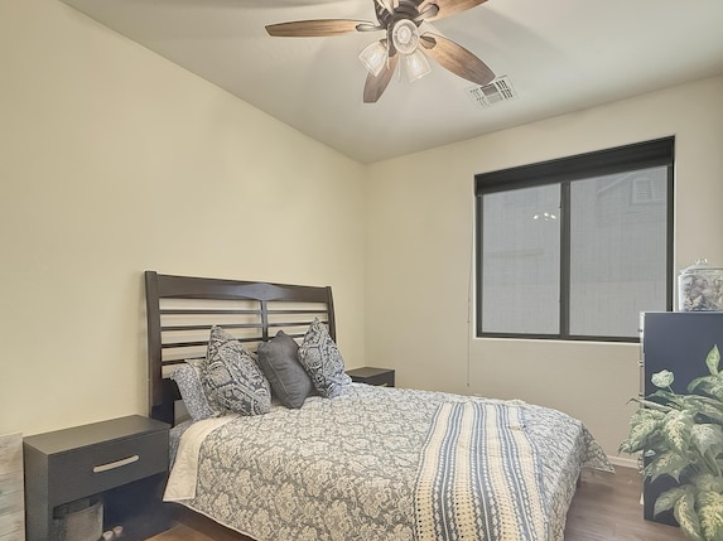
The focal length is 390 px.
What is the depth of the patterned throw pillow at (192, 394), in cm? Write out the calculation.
Opposite edges: (185, 362), (198, 421)
Actual size ≈ 36.5 cm
Apparent size = sqrt((198 - 185)^2 + (421 - 362)^2) = 60 px
Depth = focal length * actual size / apparent size = 390 * 36.5 / 60 = 237.2 cm
